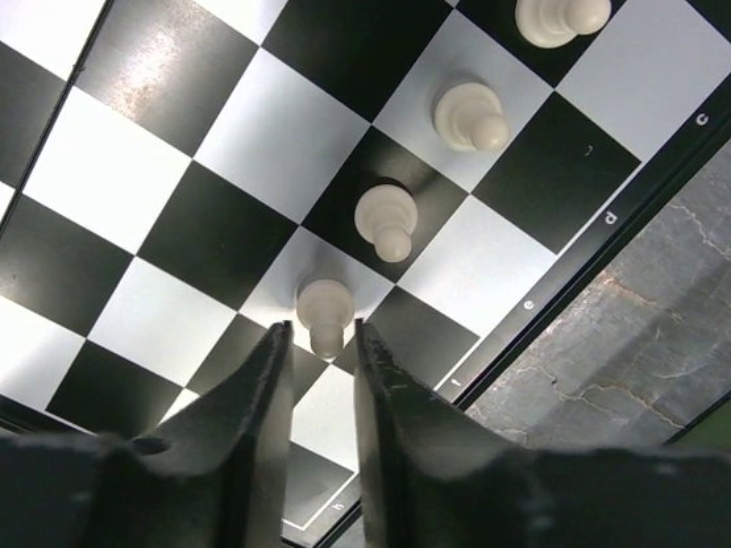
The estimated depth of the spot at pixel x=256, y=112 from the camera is 5 in.
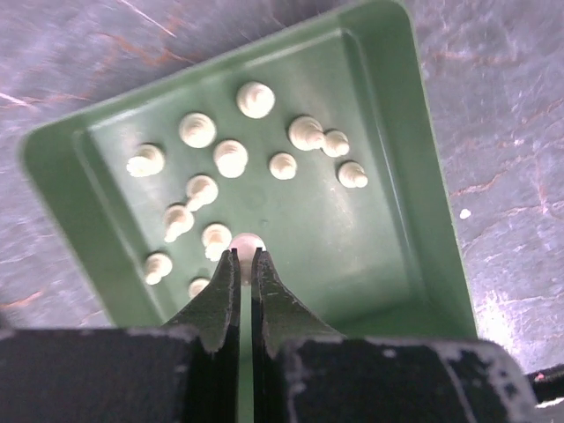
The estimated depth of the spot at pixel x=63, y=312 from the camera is 10 in.
